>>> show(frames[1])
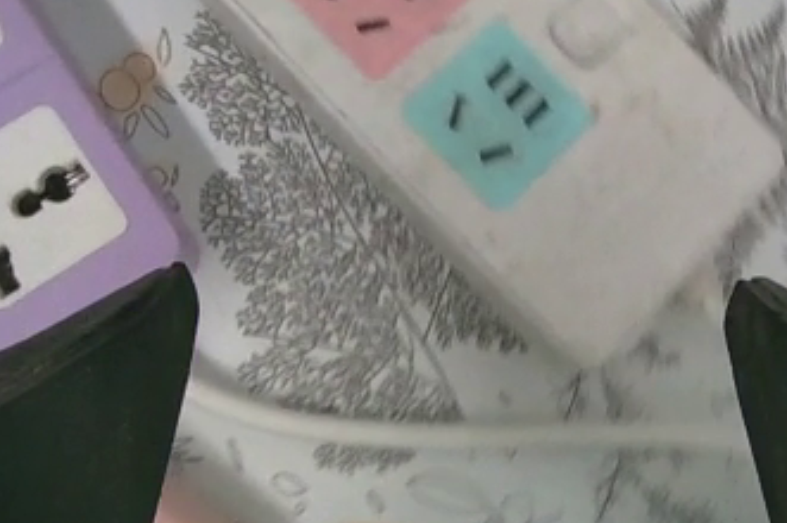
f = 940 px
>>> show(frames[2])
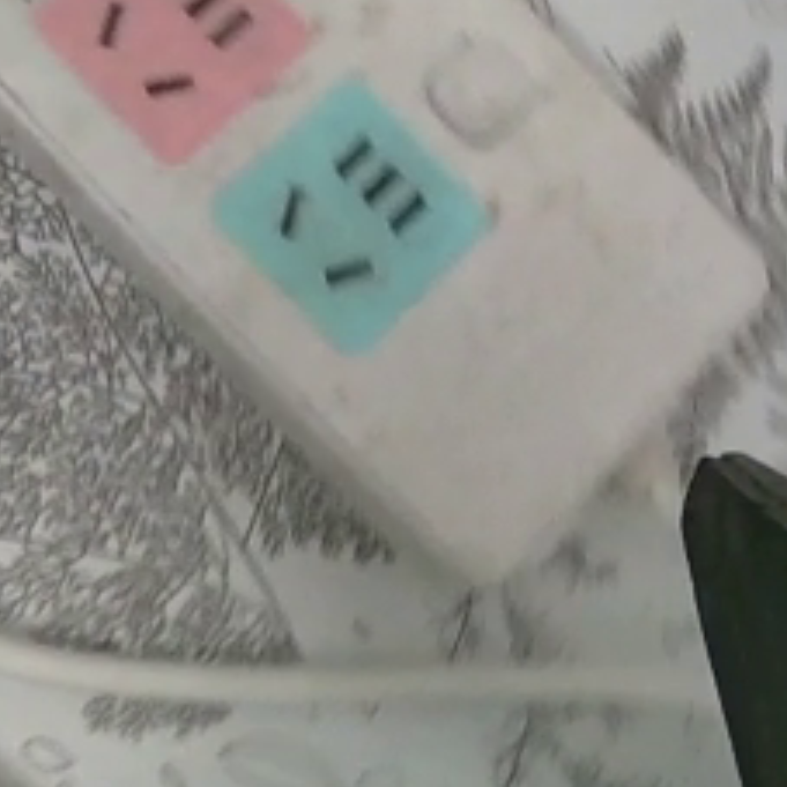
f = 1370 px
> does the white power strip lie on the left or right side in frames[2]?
right
